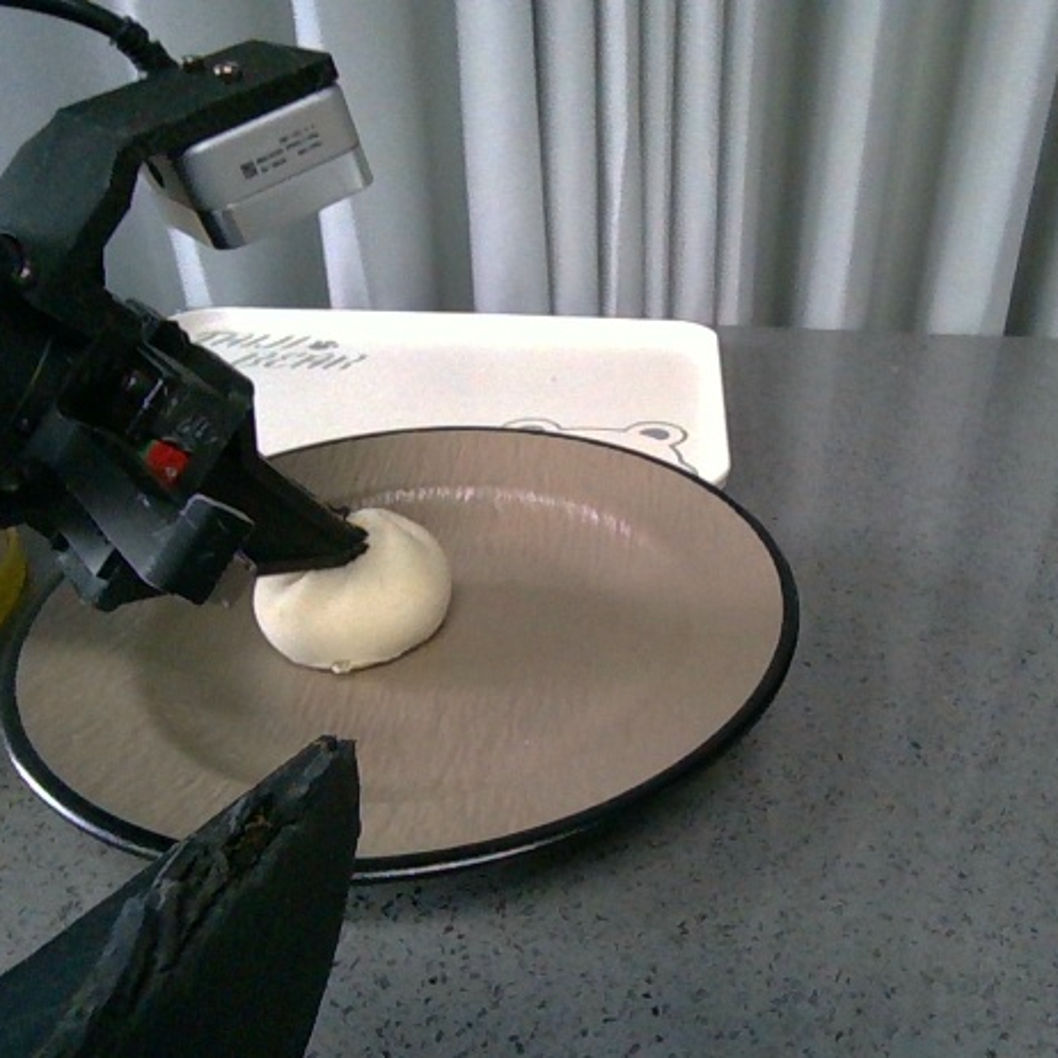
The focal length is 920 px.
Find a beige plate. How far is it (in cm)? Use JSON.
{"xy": [617, 640], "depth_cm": 29.4}
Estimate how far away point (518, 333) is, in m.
0.636
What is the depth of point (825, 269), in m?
0.687
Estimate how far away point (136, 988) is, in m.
0.064
